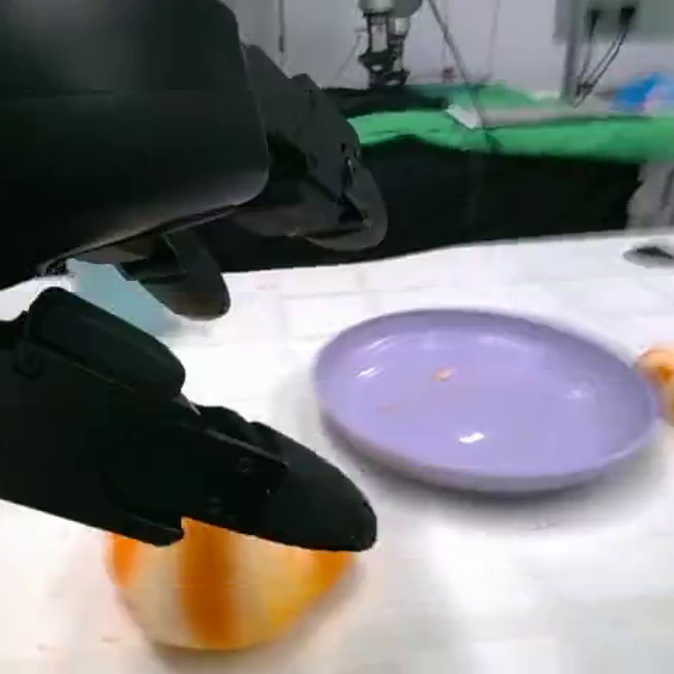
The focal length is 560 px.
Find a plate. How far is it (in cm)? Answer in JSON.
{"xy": [489, 407], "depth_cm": 34.6}
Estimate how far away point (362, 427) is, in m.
0.33
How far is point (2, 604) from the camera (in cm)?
23.7
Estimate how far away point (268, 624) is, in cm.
20.7
